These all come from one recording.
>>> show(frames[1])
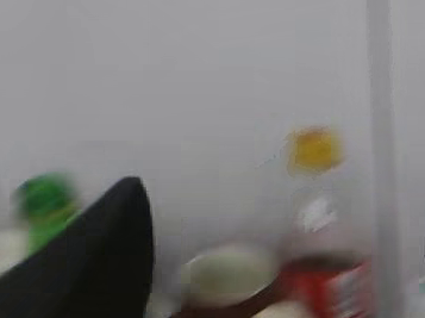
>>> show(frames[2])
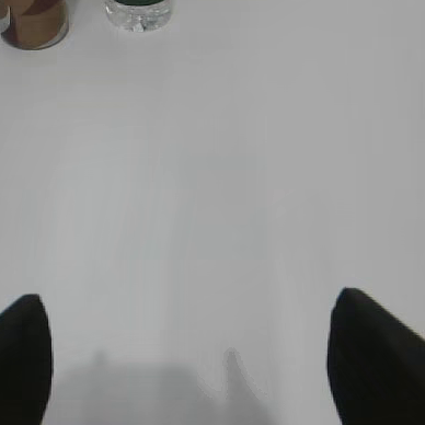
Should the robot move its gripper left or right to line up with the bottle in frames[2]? Left
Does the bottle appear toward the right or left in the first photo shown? Right
